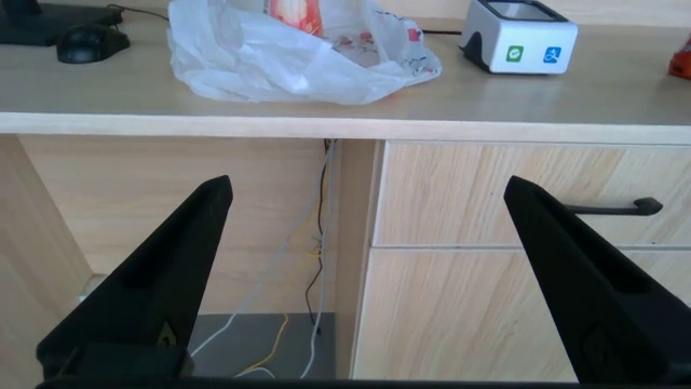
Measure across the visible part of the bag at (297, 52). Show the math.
Real size ≈ 28.6 cm
Edge pixels: (172, 52), (431, 52)
Size in pixels = 431 - 172 = 259 px
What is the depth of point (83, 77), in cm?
37.1
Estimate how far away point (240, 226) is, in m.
0.997
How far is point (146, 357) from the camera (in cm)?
6.4
